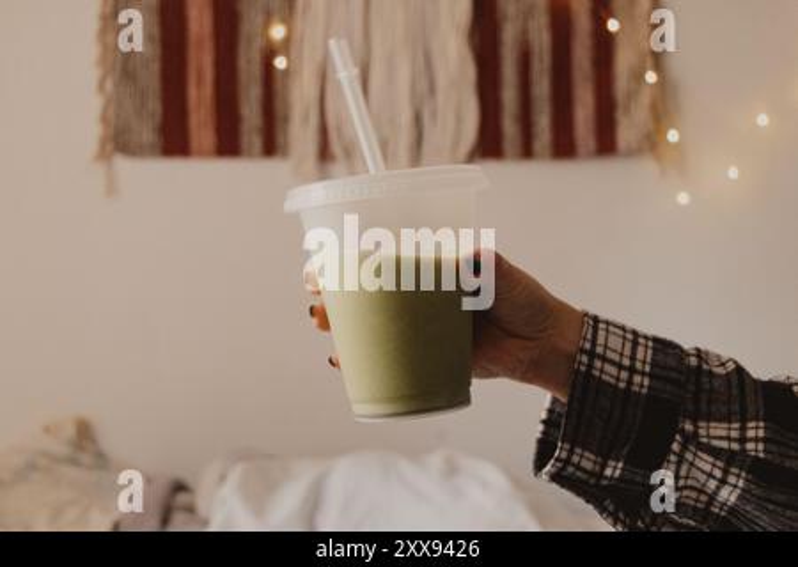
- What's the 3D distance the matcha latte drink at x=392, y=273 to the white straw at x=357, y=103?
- 0.097 meters
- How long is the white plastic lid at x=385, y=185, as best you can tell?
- 0.093 meters
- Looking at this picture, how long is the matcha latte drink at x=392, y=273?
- 0.182 meters
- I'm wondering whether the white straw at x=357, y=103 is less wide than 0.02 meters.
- yes
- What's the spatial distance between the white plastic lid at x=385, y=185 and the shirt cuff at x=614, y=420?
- 0.190 meters
